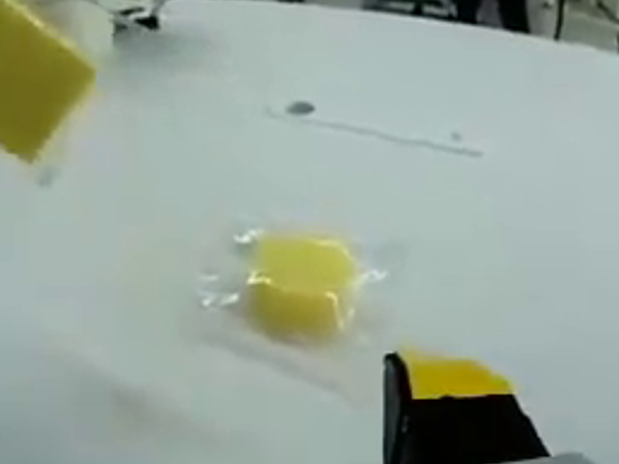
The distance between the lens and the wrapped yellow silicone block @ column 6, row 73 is 221 mm.
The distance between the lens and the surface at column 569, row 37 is 3932 mm.
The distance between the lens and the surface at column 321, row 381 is 335 mm.
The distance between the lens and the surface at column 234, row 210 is 483 mm.
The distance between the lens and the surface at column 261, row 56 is 835 mm.
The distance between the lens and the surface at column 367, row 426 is 309 mm.
